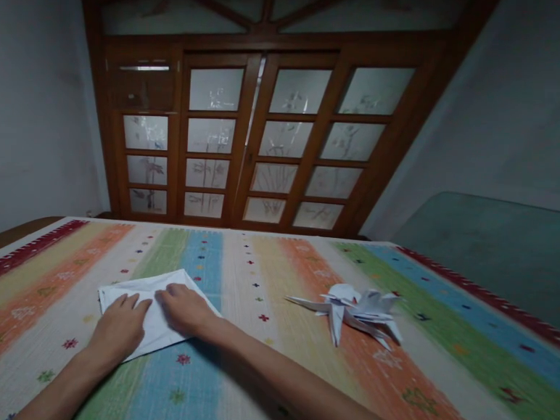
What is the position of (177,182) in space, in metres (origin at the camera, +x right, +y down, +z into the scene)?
(-1.000, -0.398, 2.171)

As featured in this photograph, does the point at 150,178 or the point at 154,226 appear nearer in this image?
the point at 154,226

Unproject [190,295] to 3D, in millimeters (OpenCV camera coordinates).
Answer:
(-161, 219, 391)

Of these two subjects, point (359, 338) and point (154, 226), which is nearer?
point (359, 338)

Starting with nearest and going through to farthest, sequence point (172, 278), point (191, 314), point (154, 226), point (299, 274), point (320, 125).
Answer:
point (191, 314) < point (172, 278) < point (299, 274) < point (154, 226) < point (320, 125)

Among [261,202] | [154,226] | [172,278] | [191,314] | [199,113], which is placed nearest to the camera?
[191,314]

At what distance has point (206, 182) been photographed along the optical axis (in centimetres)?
227.9

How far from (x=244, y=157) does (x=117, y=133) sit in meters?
1.211

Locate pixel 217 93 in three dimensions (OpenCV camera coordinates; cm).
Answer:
(-48.9, -123.1, 186.7)

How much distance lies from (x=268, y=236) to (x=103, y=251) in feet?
2.024

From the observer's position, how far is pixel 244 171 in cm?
226.2

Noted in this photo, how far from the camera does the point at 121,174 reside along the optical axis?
196.1 cm

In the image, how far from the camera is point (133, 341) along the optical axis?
0.282 m

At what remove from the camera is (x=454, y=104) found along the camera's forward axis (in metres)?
2.162

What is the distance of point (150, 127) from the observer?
1.828 m

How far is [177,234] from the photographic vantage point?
0.771 meters

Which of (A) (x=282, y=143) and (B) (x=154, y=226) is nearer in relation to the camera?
(B) (x=154, y=226)

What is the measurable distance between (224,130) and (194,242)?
1734 millimetres

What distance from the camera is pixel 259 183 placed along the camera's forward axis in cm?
237.5

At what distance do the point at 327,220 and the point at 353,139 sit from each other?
1.036 m

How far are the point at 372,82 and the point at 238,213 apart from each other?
1.628 meters

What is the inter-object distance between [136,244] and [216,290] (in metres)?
0.337

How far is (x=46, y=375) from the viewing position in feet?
0.672
